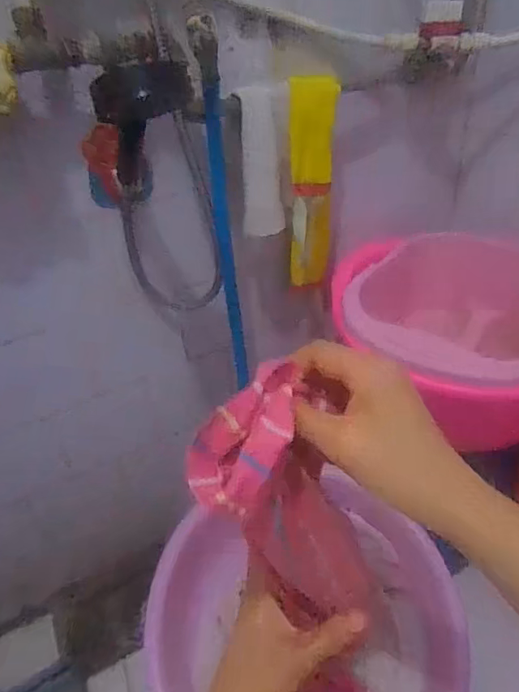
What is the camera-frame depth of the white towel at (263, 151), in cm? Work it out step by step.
Opposite edges: (259, 83), (269, 236)
True span parallel to the image plane ≈ 20.8 cm
Span in pixels = √((269 - 259)² + (236 - 83)²) = 153 px
Focal length ≈ 490 px
Distance = focal length · true span / span in pixels = 490 · 20.8 / 153 = 66.6 cm
